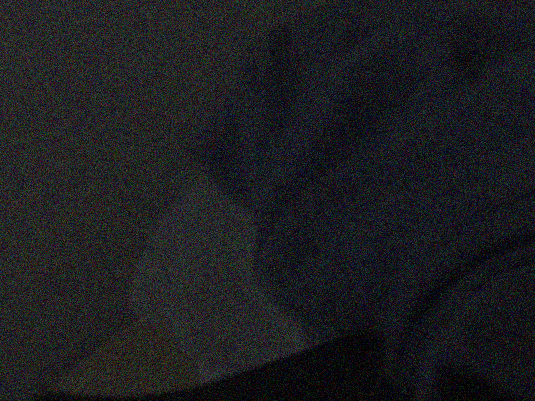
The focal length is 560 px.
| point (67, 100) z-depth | 50.5 cm |
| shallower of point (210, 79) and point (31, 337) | point (210, 79) |
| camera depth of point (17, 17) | 45.0 cm |
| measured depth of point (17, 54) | 46.9 cm |
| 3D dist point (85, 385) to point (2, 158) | 22.7 cm |
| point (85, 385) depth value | 49.0 cm |
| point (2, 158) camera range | 52.0 cm |
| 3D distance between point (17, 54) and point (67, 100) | 6.7 cm |
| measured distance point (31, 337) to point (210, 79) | 39.4 cm |
